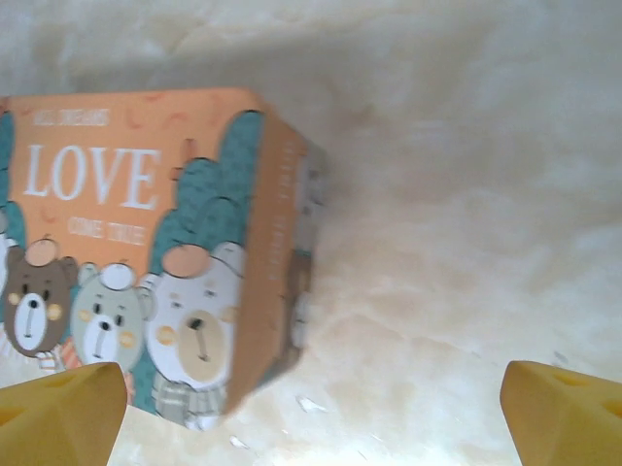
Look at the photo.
i need the depth for the point at 442,249
Report lengths in meters. Just the number.
0.178
Given 0.1 m, is the point at 50,283 nearer the camera than that? Answer yes or no.
No
The point at 451,389 nearer to the lens than the point at 125,31? Answer yes or no.
Yes
Could you estimate how far the point at 481,346 is from the camera? Report lengths in meters. Just the number.
0.170
If you measured straight from the point at 481,346 to the point at 451,389 with a ruler, what would you get? Report lengths in meters. Just the number.
0.025
Find the distance between the point at 542,99 and the camera. Report lengths in meters. Just the number.
0.165
Less than 0.09 m between the lens and the point at 581,173? Answer yes or no.
No
